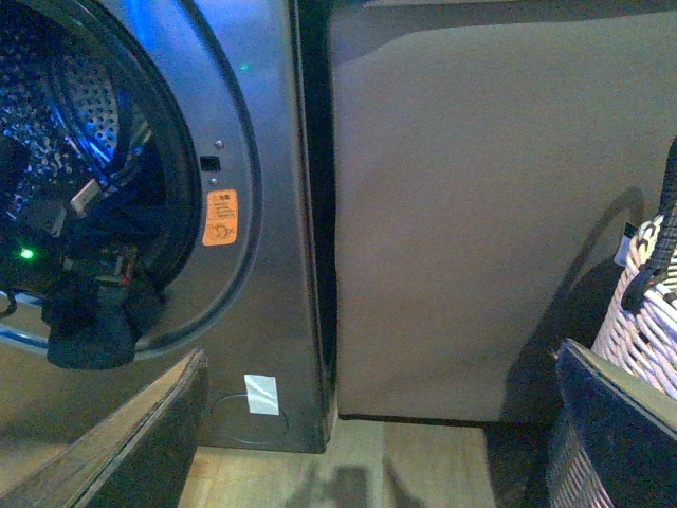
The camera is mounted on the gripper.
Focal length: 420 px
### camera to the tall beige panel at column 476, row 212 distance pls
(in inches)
approx. 16.6 in

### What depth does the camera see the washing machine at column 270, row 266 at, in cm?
approx. 45.8 cm

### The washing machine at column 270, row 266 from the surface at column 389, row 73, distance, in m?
approx. 0.226 m

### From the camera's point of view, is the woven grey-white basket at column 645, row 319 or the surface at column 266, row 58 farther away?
the surface at column 266, row 58

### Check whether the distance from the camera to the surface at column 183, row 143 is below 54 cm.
yes

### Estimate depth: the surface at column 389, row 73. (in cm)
approx. 36.5 cm

